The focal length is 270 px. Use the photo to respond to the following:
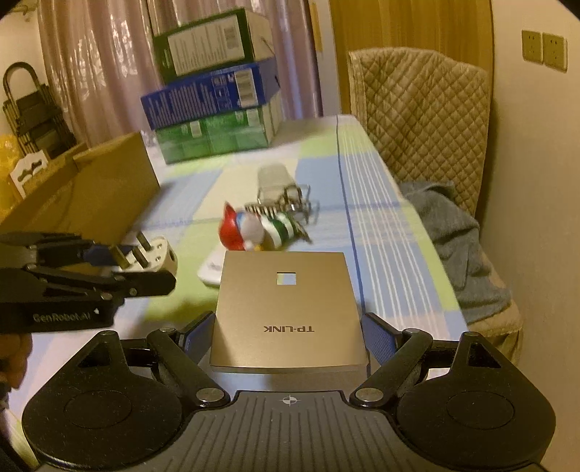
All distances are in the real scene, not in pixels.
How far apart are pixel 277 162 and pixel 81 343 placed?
1.431 ft

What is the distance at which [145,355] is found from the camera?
0.077 m

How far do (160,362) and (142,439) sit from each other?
0.122ft

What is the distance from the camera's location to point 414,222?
310 millimetres

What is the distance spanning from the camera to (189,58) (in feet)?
1.445

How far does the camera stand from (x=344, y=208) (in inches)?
13.95

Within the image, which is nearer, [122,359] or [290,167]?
[122,359]

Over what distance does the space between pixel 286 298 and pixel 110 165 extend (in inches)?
15.00

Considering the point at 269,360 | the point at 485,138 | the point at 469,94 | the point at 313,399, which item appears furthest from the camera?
the point at 485,138

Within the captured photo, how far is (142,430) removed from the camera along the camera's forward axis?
0.127 feet

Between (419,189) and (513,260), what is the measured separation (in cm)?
39.1

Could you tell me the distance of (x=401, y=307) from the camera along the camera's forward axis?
0.221 metres

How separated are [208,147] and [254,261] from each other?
484 millimetres

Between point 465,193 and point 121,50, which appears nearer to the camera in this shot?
point 465,193

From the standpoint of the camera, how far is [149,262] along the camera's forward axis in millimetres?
192

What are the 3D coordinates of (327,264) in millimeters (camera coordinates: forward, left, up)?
(167, -23, -18)

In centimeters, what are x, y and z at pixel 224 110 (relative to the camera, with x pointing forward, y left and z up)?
(51.3, 13.5, 26.1)

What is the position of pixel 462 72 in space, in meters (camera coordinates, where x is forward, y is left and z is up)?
(0.525, -0.460, 0.447)

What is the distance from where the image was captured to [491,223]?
0.735m

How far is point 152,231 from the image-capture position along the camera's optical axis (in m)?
0.385

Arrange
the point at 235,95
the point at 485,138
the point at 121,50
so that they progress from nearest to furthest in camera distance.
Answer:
the point at 235,95
the point at 485,138
the point at 121,50

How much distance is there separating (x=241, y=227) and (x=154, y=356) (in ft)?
0.611
